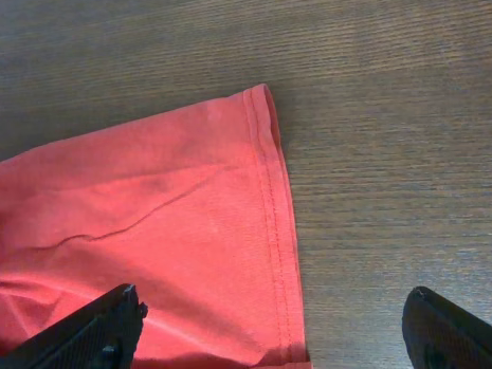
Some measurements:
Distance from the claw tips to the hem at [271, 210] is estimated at 109 millimetres.
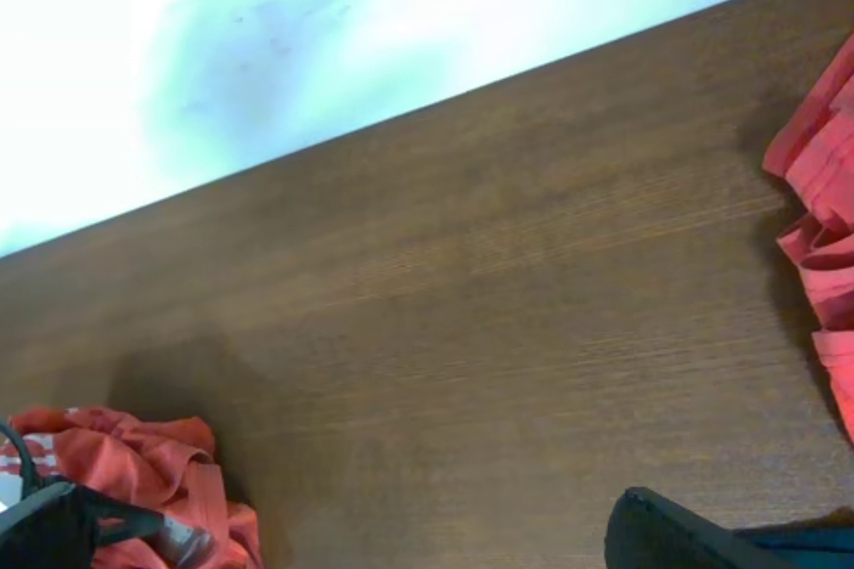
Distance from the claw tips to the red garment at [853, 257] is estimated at 338 millimetres.
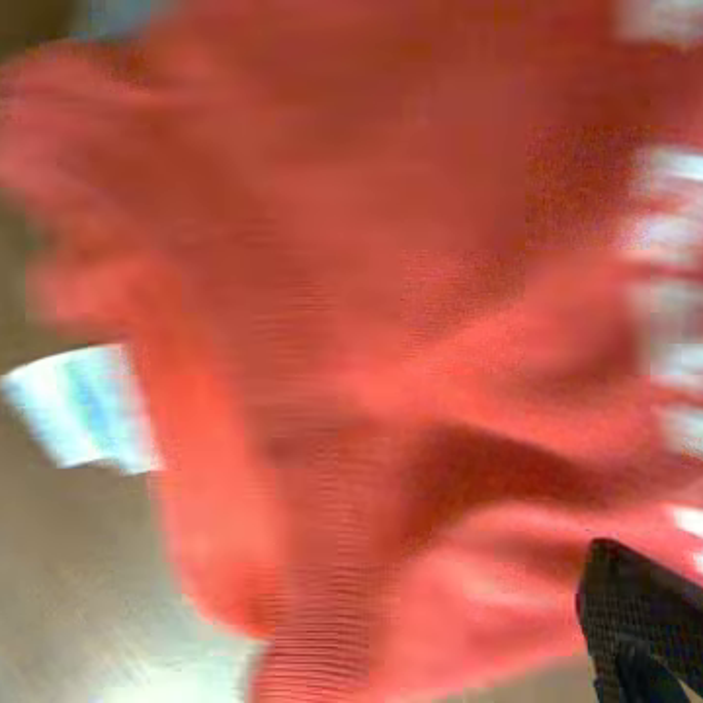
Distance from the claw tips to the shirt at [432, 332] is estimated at 78 millimetres.
